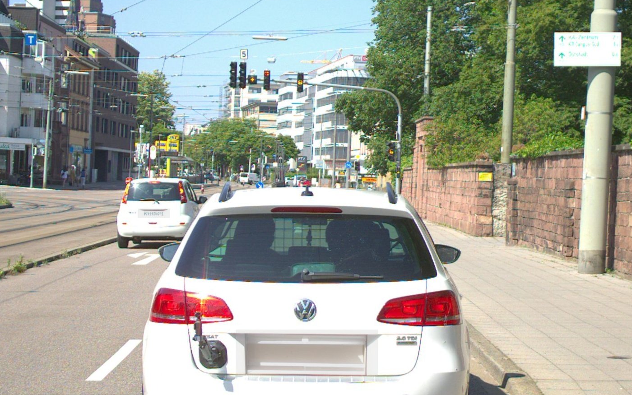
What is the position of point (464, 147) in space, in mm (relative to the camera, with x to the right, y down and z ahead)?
(4713, -1580, 49177)

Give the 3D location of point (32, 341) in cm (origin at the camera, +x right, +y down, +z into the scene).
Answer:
(-251, 127, 1374)

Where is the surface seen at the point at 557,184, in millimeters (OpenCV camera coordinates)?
(4877, -264, 31198)

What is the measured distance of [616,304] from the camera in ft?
56.9

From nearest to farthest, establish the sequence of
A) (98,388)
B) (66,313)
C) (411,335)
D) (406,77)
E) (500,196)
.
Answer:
1. (411,335)
2. (98,388)
3. (66,313)
4. (500,196)
5. (406,77)

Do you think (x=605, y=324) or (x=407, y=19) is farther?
(x=407, y=19)

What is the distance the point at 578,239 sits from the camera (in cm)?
2788

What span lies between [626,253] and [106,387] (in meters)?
14.1

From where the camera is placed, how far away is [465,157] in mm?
47685

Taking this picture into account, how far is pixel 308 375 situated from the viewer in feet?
23.1

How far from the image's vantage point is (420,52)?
74440mm

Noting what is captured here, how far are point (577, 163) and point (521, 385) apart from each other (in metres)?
18.3

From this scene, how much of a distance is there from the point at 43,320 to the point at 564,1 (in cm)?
4904

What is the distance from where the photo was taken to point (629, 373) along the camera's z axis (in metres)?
11.4

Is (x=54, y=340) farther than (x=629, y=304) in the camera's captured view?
No

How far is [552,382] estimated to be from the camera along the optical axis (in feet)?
35.7

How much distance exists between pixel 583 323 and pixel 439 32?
5864cm

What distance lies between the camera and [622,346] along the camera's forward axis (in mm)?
13253

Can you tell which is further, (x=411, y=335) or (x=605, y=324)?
(x=605, y=324)

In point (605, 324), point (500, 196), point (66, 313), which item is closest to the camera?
point (605, 324)

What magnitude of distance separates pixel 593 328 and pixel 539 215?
19464 millimetres

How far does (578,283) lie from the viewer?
2048 cm

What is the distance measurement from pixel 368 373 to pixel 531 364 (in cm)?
476
